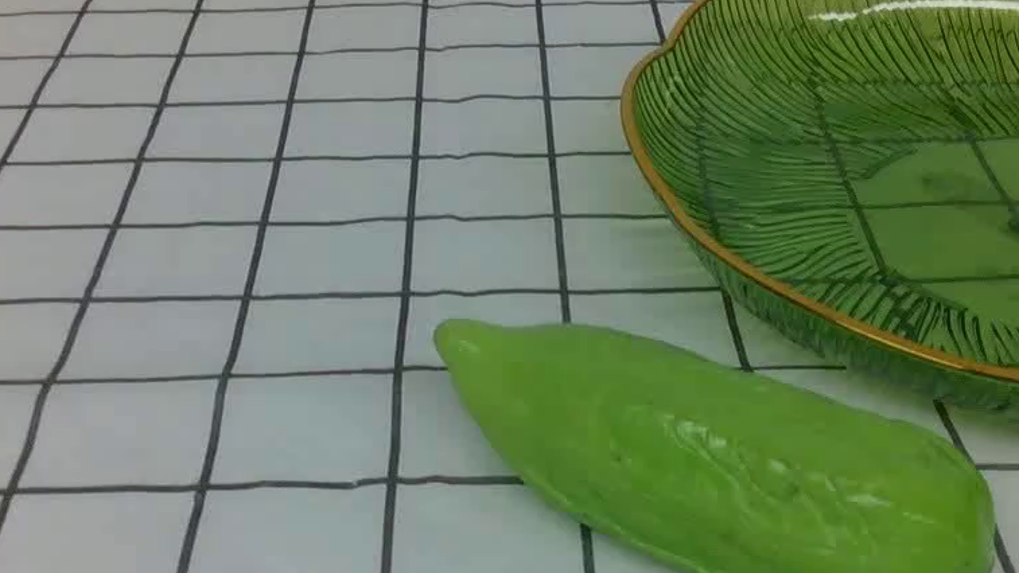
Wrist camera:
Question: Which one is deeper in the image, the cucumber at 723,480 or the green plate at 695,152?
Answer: the green plate

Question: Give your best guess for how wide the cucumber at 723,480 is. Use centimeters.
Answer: 4.6cm

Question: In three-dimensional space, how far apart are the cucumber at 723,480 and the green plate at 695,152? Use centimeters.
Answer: 17.3cm

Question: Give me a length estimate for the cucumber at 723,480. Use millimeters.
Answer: 120mm

